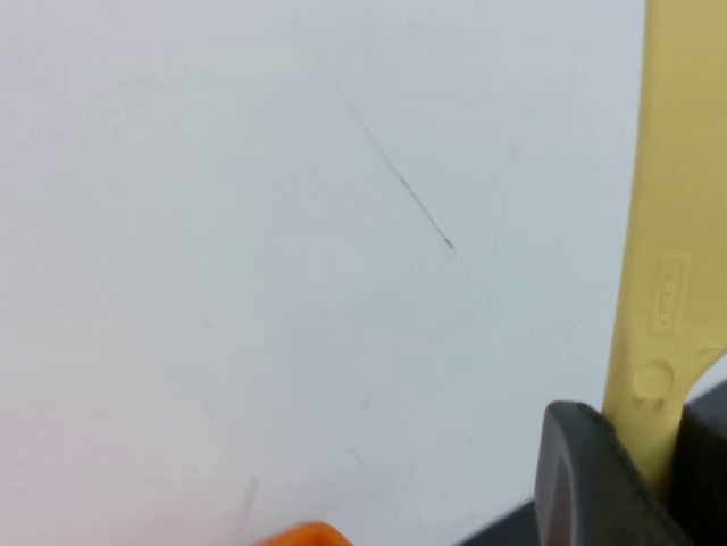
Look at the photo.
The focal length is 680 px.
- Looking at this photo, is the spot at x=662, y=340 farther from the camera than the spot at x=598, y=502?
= yes
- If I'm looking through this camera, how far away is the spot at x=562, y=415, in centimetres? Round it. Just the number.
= 11
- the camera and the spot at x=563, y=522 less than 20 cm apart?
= yes
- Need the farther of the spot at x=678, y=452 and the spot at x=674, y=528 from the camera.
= spot at x=678, y=452
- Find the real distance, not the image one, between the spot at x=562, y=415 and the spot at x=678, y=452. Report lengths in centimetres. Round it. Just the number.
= 2
